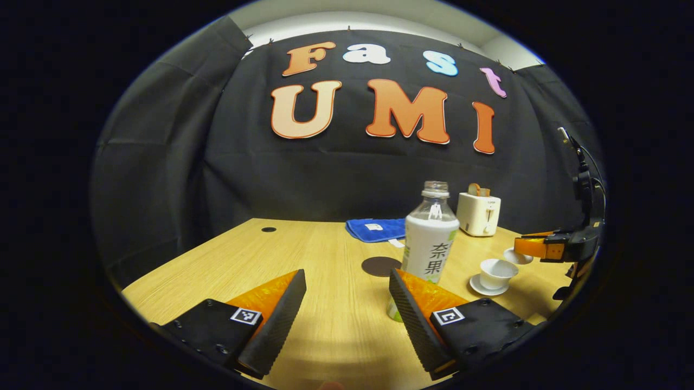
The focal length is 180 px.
(1) What distance is the wooden table located at (325, 254) from the camera at? No need to be exact. Tell me briefly.
Solution: I'd estimate 42 cm.
(2) How far off is pixel (447, 272) from pixel (397, 253)? No need to be exact. Tell me briefly.
Solution: Around 16 cm.
